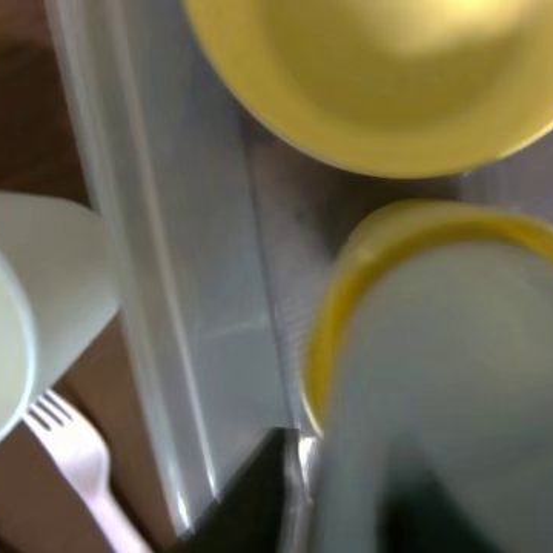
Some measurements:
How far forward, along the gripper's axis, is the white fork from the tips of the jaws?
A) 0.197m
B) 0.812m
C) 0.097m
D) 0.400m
C)
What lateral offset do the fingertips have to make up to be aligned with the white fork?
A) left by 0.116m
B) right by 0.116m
A)
